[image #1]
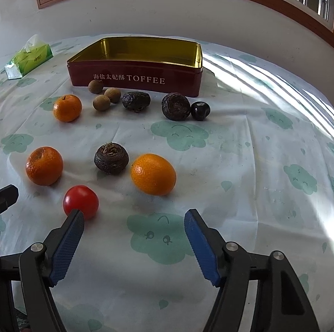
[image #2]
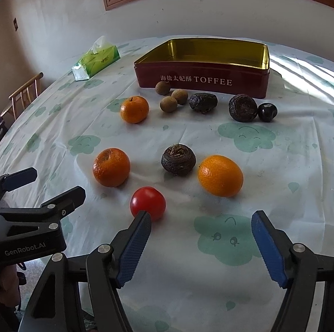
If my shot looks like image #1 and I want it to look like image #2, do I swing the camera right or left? Left
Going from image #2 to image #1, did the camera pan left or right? Right
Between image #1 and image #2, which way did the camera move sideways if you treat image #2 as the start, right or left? Right
